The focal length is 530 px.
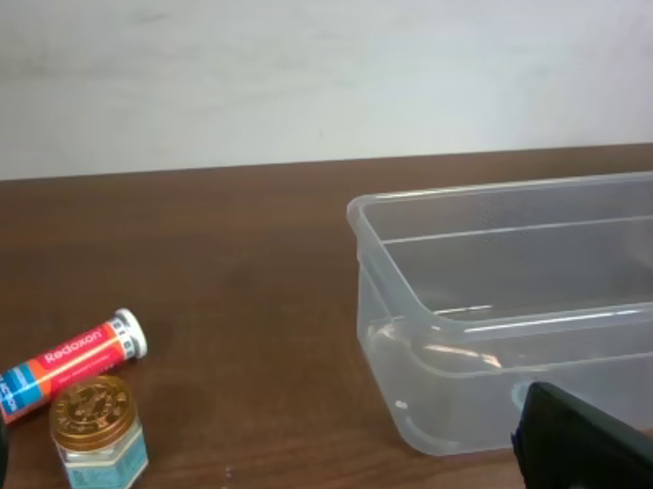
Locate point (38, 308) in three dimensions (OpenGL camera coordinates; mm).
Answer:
(-217, -49, -381)

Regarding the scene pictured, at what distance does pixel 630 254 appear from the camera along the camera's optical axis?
405 millimetres

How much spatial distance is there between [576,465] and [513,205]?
0.966ft

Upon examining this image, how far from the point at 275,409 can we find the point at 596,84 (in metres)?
0.572

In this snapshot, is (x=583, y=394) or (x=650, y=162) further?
(x=650, y=162)

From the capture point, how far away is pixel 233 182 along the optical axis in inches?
22.74

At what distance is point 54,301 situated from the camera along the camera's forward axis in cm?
38.8

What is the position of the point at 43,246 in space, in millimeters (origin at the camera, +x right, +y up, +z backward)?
(-254, -2, -451)

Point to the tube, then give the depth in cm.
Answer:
(61, 363), 29.7 cm

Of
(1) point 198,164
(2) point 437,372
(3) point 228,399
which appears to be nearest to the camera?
(2) point 437,372

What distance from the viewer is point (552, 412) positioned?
0.090 m

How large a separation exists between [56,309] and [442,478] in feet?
0.943

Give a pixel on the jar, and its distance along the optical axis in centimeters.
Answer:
(99, 430), 23.4 centimeters

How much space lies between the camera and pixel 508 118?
2.172ft

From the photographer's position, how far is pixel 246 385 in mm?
329

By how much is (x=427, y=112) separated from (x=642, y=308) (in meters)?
0.426

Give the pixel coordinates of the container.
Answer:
[527,197]

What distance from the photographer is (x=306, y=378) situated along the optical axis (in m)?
0.338

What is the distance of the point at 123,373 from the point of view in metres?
0.330

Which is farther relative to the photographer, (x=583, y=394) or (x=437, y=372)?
(x=583, y=394)
